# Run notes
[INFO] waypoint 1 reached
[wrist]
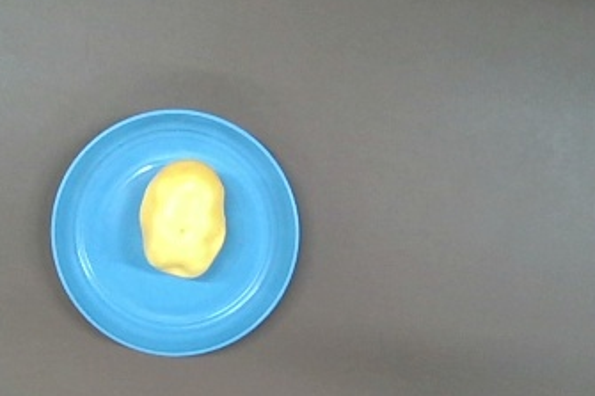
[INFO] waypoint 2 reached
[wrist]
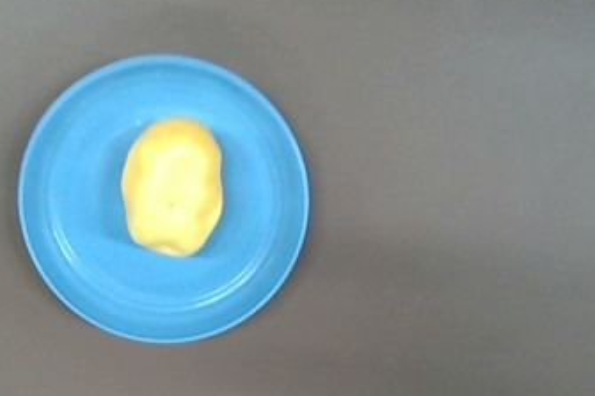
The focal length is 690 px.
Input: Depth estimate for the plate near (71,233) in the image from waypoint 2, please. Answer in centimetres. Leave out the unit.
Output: 48.9
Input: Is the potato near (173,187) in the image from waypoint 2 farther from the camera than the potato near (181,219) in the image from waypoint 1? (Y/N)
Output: N
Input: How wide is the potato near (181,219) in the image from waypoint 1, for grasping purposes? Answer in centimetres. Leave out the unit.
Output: 6.7
